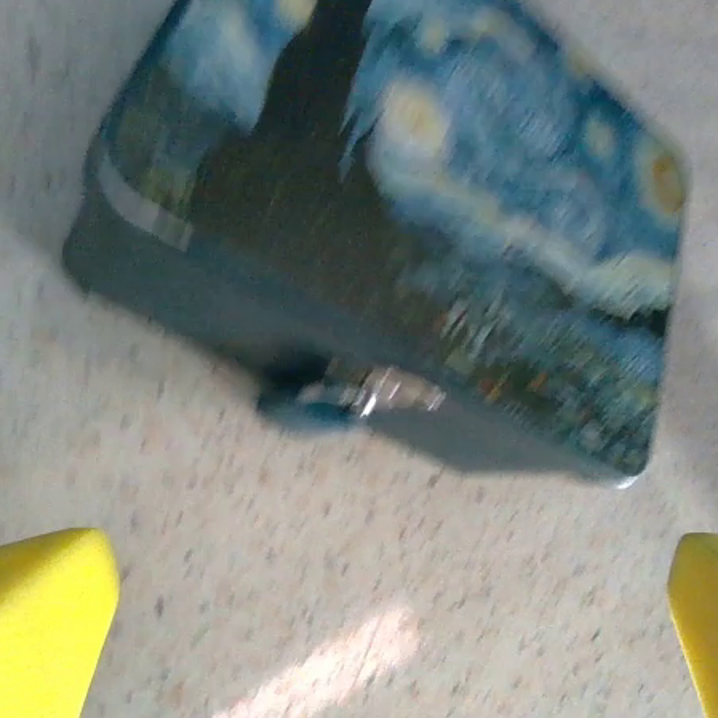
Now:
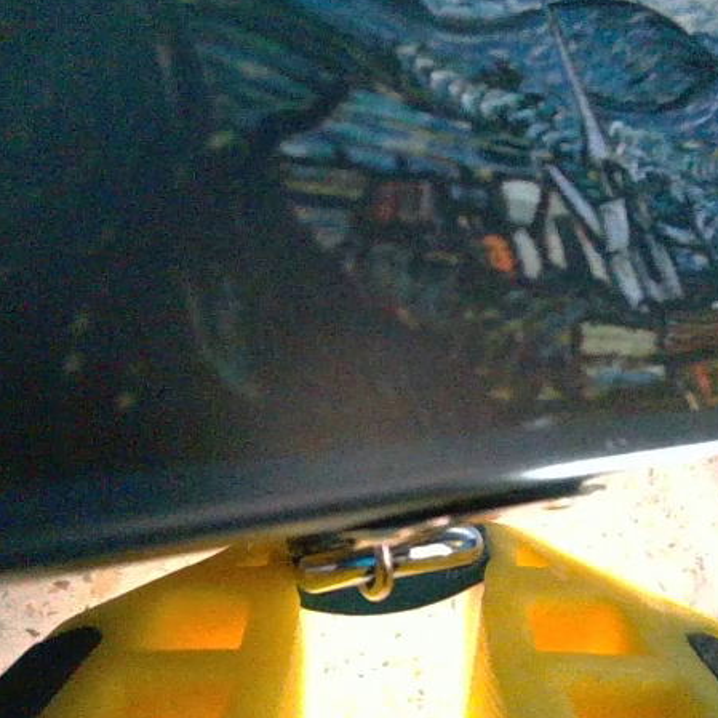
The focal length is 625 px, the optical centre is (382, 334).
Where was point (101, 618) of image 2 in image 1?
on the gripper
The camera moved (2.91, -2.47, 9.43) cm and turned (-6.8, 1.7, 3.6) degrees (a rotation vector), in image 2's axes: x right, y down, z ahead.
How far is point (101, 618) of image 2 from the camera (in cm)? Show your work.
In image 1: it moves with the camera, so can't triangulate
Depth by eye ~ 6.5 cm
